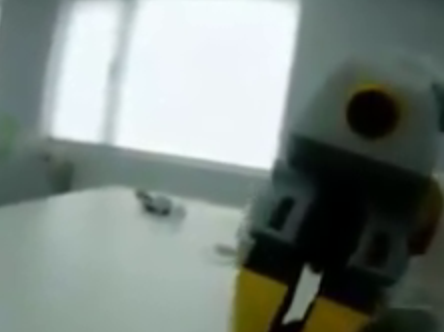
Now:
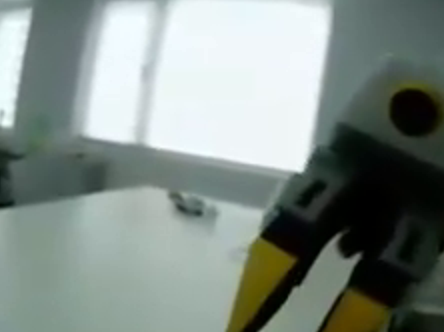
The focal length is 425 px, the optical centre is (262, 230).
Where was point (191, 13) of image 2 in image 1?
[158, 10]
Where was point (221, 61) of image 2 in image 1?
[188, 58]
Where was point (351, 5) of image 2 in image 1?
[319, 1]
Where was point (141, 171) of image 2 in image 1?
[108, 170]
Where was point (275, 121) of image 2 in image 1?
[243, 117]
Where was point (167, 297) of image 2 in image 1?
[137, 297]
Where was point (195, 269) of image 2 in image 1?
[164, 268]
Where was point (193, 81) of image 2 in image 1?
[160, 79]
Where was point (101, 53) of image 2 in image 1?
[68, 52]
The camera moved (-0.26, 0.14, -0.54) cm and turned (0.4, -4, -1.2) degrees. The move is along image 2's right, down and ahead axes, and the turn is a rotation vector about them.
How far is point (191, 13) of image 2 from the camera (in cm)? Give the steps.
In image 1: (158, 10)
Lens distortion: too large to triangulate
Depth ≈ 248.7 cm
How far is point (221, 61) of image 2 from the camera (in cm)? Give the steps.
In image 1: (188, 58)
Lens distortion: too large to triangulate
Depth ≈ 250.8 cm
